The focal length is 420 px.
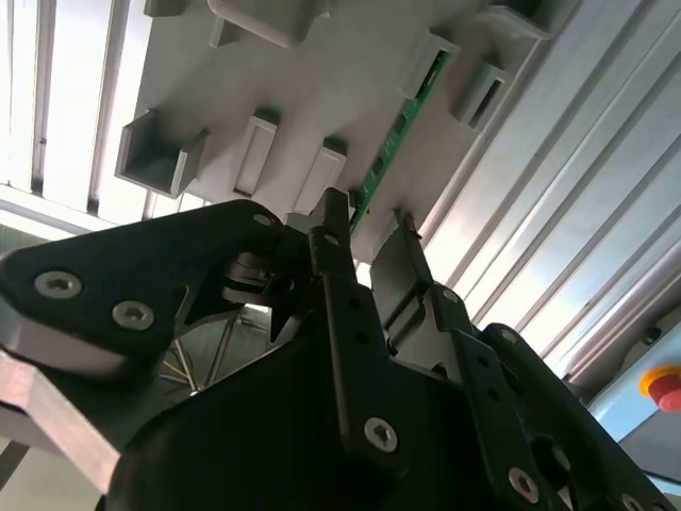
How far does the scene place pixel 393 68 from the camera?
0.25 metres

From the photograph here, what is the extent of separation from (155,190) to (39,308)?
20.5 centimetres

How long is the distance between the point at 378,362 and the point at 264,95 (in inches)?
8.78

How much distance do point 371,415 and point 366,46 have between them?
23.2 cm

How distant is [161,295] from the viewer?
77 millimetres

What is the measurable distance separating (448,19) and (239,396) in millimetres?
245

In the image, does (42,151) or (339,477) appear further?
(42,151)

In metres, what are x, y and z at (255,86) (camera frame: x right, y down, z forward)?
(-0.051, -0.102, 0.259)

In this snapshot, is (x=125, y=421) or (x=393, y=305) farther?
(x=393, y=305)

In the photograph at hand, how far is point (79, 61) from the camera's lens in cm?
25.8

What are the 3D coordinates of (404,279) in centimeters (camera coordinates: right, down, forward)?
(2.1, 0.9, 13.5)

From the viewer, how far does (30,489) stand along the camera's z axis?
124.7 cm

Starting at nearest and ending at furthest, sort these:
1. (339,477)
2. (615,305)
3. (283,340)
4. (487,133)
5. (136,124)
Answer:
1. (339,477)
2. (283,340)
3. (136,124)
4. (487,133)
5. (615,305)

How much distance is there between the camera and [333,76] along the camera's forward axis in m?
0.26

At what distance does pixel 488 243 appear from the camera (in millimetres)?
322

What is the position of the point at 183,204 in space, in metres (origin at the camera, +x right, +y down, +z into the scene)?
(-0.115, -0.035, 0.312)

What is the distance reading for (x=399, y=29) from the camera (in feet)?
0.79

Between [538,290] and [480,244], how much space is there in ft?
0.23

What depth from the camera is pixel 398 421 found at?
0.07 m

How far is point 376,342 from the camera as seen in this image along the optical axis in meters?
0.09

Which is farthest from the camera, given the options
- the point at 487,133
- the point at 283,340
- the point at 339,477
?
the point at 487,133

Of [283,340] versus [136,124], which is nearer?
[283,340]
